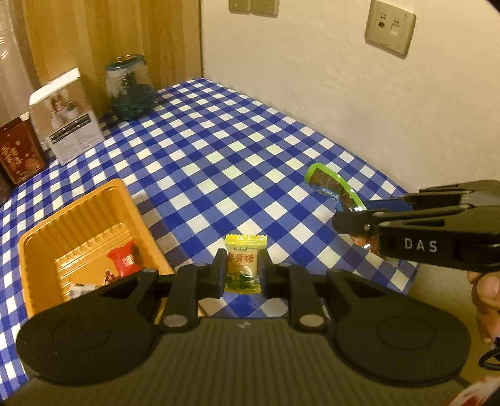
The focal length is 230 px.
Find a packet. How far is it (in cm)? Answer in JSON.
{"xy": [242, 279], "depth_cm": 15.2}
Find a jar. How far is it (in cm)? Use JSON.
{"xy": [129, 85], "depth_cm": 47.1}
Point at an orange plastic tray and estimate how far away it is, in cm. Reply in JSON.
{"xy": [66, 248], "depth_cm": 29.5}
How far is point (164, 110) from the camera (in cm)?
57.7
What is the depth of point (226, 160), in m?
0.446
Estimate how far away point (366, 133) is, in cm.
42.4
